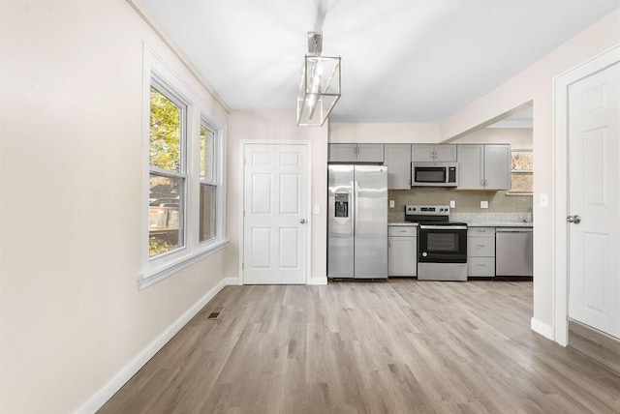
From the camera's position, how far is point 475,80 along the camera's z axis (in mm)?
3139

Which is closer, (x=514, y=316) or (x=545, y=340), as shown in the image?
(x=545, y=340)

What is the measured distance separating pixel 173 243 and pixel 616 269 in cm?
349

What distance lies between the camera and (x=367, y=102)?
149 inches

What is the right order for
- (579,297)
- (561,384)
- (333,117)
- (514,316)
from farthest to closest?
1. (333,117)
2. (514,316)
3. (579,297)
4. (561,384)

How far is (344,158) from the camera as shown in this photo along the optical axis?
15.6 ft

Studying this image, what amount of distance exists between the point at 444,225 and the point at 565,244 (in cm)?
209

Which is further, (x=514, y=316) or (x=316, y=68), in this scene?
(x=514, y=316)

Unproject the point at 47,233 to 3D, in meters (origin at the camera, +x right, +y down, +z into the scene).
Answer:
(-1.16, 0.12, 1.31)

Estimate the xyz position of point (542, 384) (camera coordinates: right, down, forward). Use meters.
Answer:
(1.47, 1.13, 1.87)

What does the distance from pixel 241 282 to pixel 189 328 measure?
1.49 meters

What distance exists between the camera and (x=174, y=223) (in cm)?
284

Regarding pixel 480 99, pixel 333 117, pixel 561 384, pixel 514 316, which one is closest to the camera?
pixel 561 384

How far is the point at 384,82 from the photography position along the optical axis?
3195mm

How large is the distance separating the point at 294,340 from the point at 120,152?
189cm

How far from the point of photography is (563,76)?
2.40 metres

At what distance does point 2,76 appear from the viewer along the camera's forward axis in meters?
1.10

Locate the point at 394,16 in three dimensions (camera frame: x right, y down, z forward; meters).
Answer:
(0.59, -1.33, 2.06)

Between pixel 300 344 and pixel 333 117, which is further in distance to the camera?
pixel 333 117

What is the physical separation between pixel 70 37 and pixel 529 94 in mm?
3533

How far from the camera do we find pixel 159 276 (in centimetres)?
227

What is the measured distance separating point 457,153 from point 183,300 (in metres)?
4.46

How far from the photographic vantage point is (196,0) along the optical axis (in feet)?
6.32
